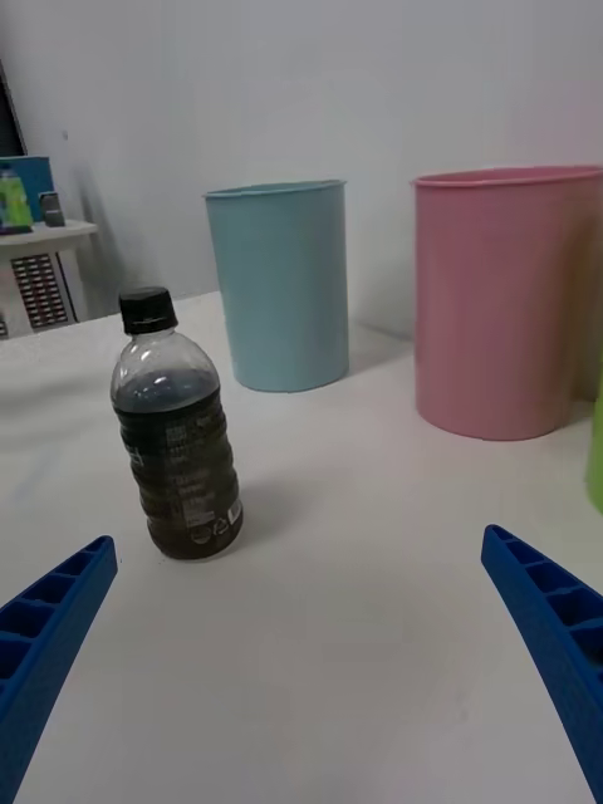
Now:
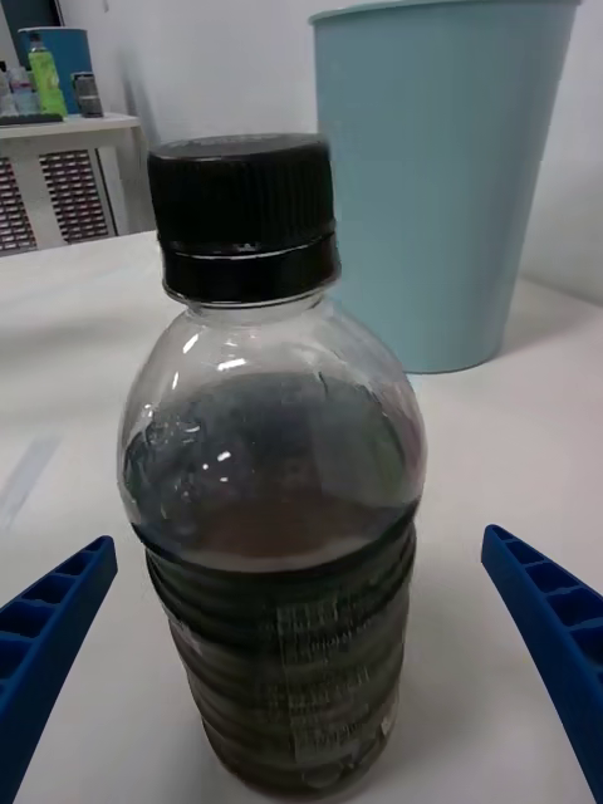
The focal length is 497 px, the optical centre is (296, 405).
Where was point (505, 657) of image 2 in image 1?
[302, 507]
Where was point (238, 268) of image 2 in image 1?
[145, 324]
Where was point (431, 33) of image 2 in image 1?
[259, 209]
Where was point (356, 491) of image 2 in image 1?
[186, 388]
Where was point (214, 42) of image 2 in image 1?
[155, 170]
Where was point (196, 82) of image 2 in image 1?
[143, 198]
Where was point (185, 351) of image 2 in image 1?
[132, 350]
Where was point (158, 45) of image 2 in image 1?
[111, 170]
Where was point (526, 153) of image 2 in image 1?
[327, 261]
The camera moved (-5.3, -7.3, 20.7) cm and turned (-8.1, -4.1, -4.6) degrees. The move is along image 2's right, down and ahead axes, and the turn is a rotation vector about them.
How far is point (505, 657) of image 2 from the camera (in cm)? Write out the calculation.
In image 1: (302, 507)
Lens distortion: small
With the camera's turn undone = (302, 507) rotated by (8.1, 4.1, 4.6) degrees = (332, 437)
Disparity in y = 437 − 657 = -220 px
Pixels from centre = 437 − 405 = 32 px
Depth = (focal length × move down − pixels from centre × move ahead) / disparity = (497 × (-7.3) − 32 × 20.7) / (-220) = (-3628.1 − 662.4) / (-220) = -4290.5 / (-220) = 19.5 cm
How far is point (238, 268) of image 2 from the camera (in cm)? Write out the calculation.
In image 1: (145, 324)
Lens distortion: small
With the camera's turn undone = (145, 324) rotated by (8.1, 4.1, 4.6) degrees = (188, 241)
Disparity in x = 188 − 238 = -50 px
Pixels from centre = 188 − 296 = -108 px
Depth = (focal length × move right − pixels from centre × move ahead) / disparity = (497 × (-5.3) − (-108) × 20.7) / (-50) = (-2634.1 − (-2235.6)) / (-50) = -398.5 / (-50) = 8.0 cm
